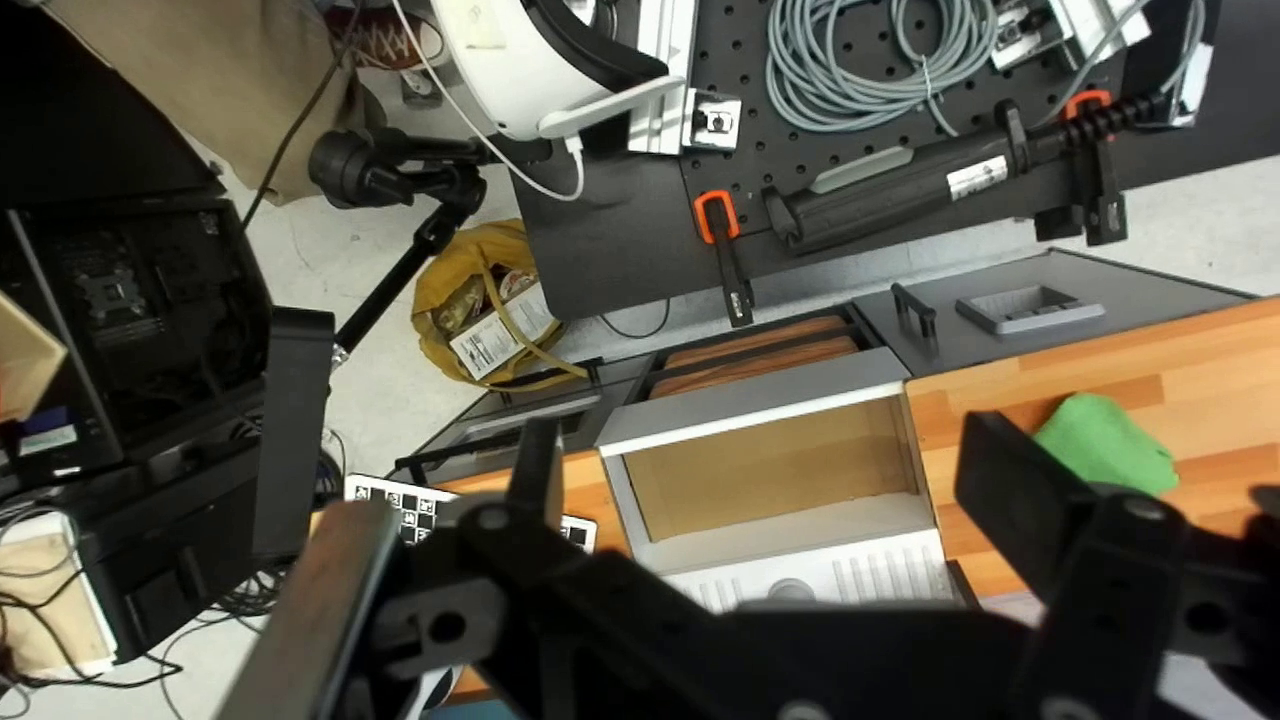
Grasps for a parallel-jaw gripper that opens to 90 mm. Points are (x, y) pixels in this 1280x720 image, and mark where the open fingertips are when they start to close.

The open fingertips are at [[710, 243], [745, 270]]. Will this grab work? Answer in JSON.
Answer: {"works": false, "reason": "too_narrow"}

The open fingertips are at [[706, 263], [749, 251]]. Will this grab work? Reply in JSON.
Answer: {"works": true}

